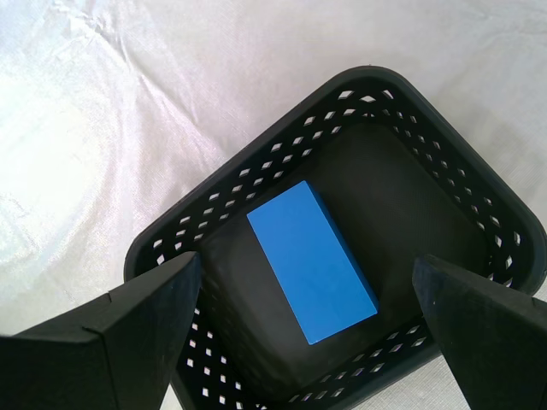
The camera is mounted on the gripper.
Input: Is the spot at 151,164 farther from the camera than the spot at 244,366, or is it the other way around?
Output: the spot at 151,164
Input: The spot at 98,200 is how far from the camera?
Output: about 27.4 centimetres
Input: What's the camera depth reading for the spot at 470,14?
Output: about 20.6 centimetres
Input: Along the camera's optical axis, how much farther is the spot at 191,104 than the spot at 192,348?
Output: about 6.0 centimetres
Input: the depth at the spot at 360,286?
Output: about 17.7 centimetres
